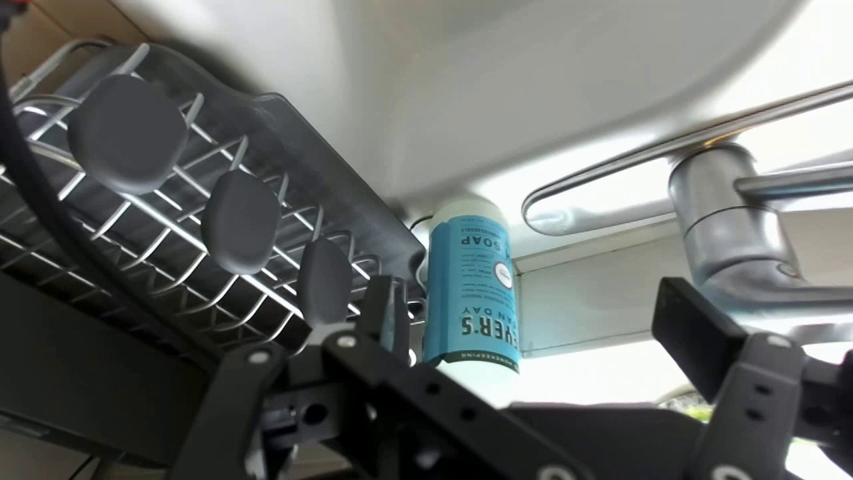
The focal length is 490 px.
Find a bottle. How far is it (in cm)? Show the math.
Position in the image: (472, 321)
Endpoints: (427, 300), (515, 304)
Span in the image = sqrt((515 - 427)^2 + (304 - 300)^2) = 88 px
Physical span: about 5.7 cm
Depth = focal length * physical span / span in the image = 490 * 5.7 / 88 = 31.7 cm
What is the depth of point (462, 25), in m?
0.263
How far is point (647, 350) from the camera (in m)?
0.347
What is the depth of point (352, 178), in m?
0.334
